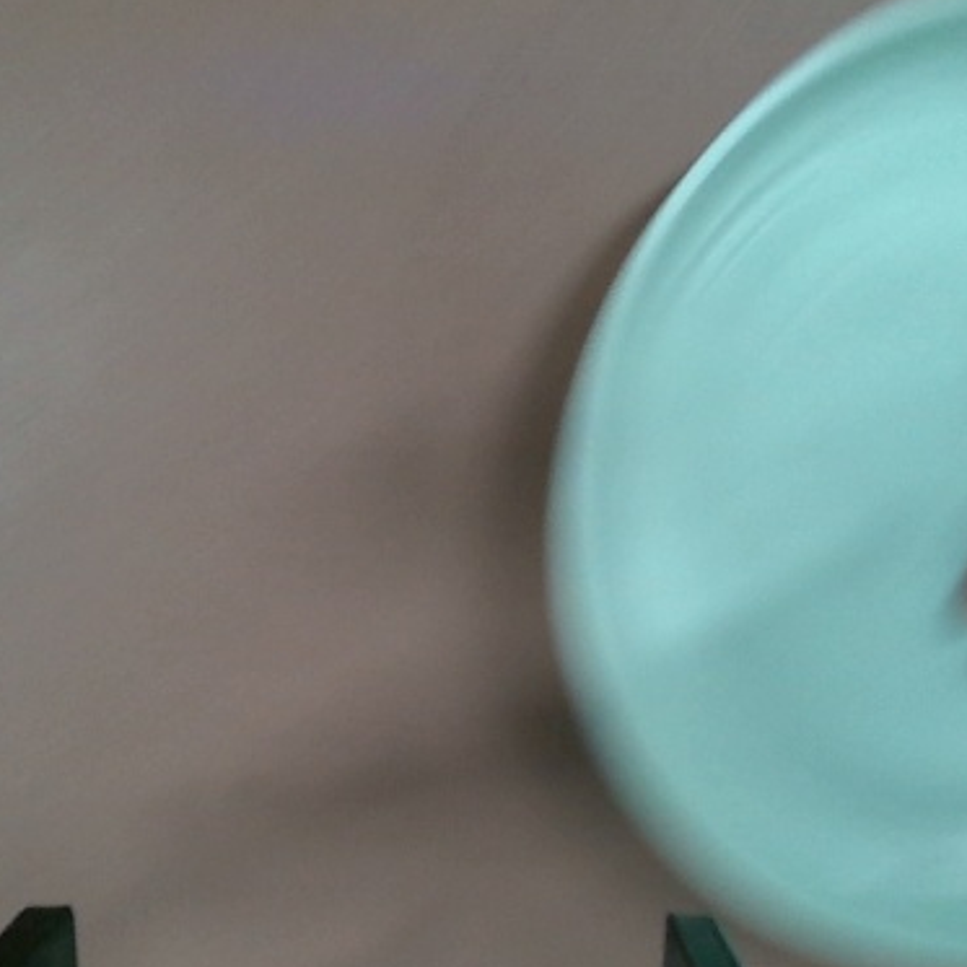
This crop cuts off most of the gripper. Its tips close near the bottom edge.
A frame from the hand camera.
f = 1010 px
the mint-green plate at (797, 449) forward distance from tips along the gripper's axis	5.4 cm
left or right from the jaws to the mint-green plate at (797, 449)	Right
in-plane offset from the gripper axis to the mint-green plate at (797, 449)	Right 8.5 cm; up 7.9 cm
